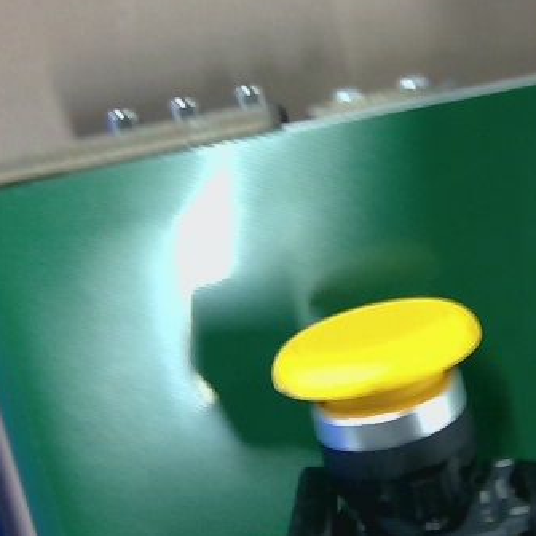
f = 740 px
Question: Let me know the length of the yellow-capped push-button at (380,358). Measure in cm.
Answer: I make the yellow-capped push-button at (380,358) about 4.1 cm.

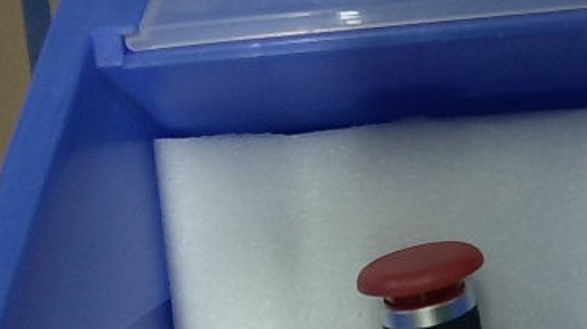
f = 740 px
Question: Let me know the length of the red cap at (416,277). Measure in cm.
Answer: I make the red cap at (416,277) about 3.6 cm.

